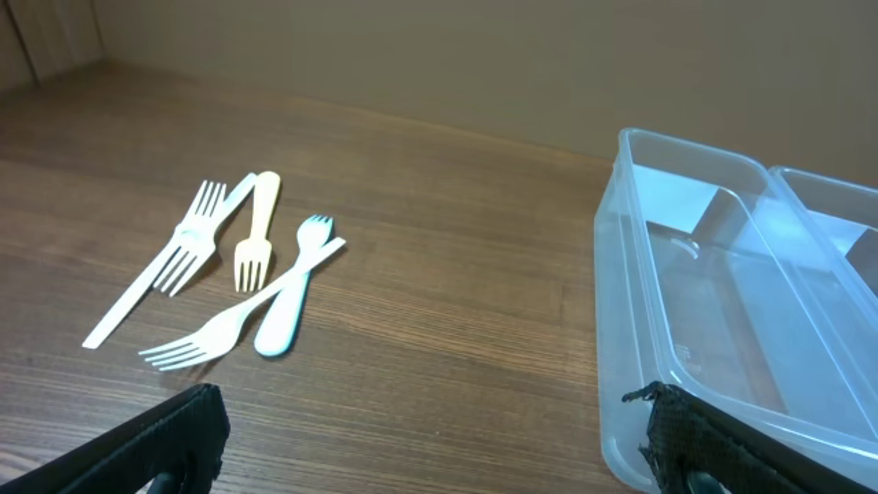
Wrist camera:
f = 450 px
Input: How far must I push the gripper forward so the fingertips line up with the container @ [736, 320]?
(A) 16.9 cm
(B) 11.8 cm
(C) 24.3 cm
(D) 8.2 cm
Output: C
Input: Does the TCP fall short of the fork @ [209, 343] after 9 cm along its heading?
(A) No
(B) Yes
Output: B
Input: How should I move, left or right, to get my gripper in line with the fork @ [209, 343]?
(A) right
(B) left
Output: B
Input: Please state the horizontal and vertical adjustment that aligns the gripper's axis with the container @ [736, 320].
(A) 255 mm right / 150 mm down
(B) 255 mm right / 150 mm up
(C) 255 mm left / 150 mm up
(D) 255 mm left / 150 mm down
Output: A
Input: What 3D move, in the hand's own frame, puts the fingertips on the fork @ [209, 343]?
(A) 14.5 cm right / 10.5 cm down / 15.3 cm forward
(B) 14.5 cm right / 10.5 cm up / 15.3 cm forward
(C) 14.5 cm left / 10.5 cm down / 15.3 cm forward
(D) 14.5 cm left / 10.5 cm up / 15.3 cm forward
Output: C
